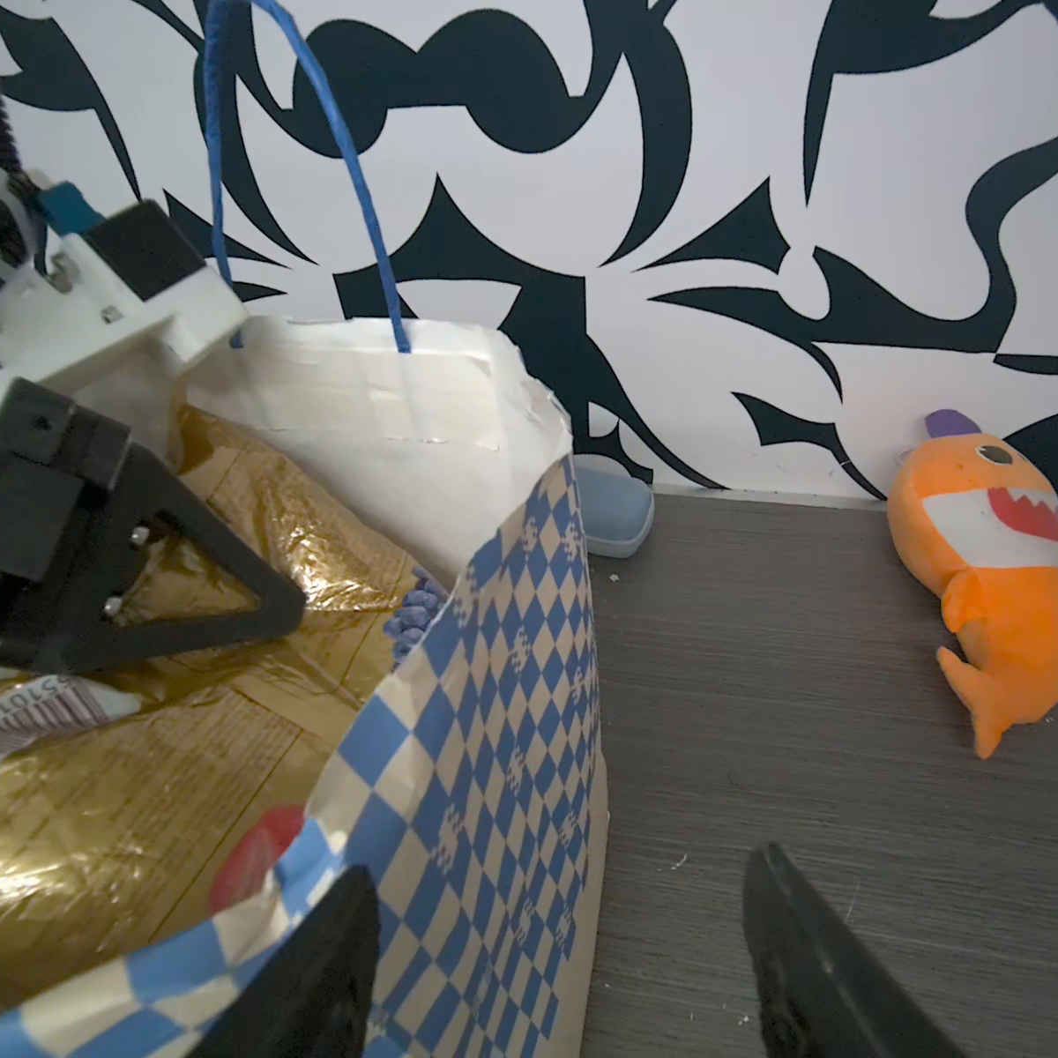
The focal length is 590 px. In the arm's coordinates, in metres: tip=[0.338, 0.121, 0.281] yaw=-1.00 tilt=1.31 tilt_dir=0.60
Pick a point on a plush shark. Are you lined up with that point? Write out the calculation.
Plush shark: pixel (989, 566)
Spot straight below the gripper: below the image
Offset right in the image ≈ 0.260 m
Offset up in the image ≈ 0.246 m
Image right, in the arm's axes = (cos(yaw), sin(yaw)) = (cos(-1.00), sin(-1.00)) = (0.540, -0.841)
Image up, in the arm's axes = (-sin(yaw), cos(yaw)) = (0.841, 0.540)
Move = offset right · image right + offset up · image up = 0.260 · (0.540, -0.841) + 0.246 · (0.841, 0.540) = (0.347, -0.086) m
New position = tip + move = (0.338, 0.121) + (0.347, -0.086) = (0.685, 0.035) m
Distance to move = √(0.347² + (-0.086)²) = 0.357 m
Lined up (within 0.02 m)? 0.357 ≥ 0.02, so no
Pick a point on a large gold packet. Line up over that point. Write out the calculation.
Large gold packet: pixel (55, 807)
Spot straight below the gripper: below the image
Offset right in the image ≈ -0.162 m
Offset up in the image ≈ 0.044 m
Image right, in the arm's axes = (cos(yaw), sin(yaw)) = (cos(-1.00), sin(-1.00)) = (0.540, -0.841)
Image up, in the arm's axes = (-sin(yaw), cos(yaw)) = (0.841, 0.540)
Move = offset right · image right + offset up · image up = -0.162 · (0.540, -0.841) + 0.044 · (0.841, 0.540) = (-0.050, 0.160) m
New position = tip + move = (0.338, 0.121) + (-0.050, 0.160) = (0.288, 0.281) m
Distance to move = √((-0.050)² + 0.160²) = 0.168 m
Already lined up (within 0.02 m)? 0.168 ≥ 0.02, so no
